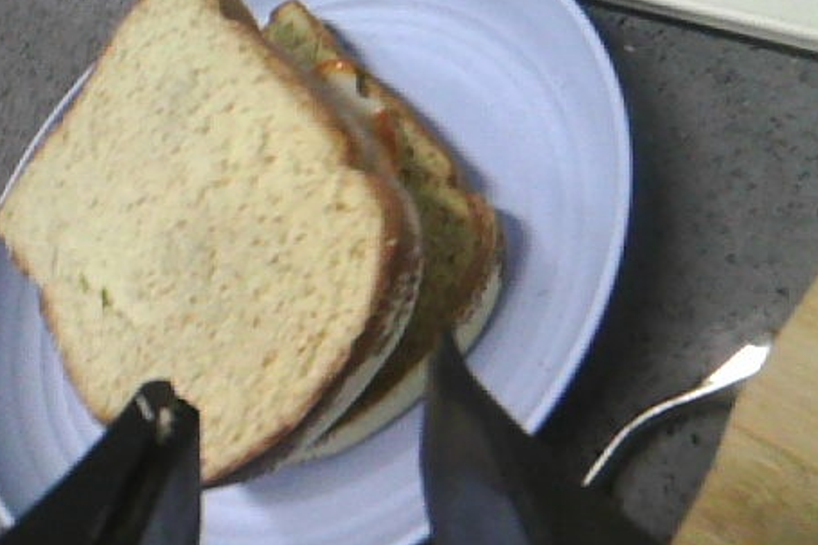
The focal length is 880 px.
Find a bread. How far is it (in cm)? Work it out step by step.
Pixel: (211, 231)
Edges: (103, 419), (319, 86)
Size in pixels = √((319 − 103)² + (419 − 86)²) = 397 px
Actual size ≈ 10.9 cm
Depth = focal length × actual size / size in pixels = 880 × 10.9 / 397 = 24.2 cm
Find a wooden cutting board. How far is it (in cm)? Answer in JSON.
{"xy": [779, 515], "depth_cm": 17.4}
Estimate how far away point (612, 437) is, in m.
0.206
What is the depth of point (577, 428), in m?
0.212
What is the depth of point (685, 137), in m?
0.229
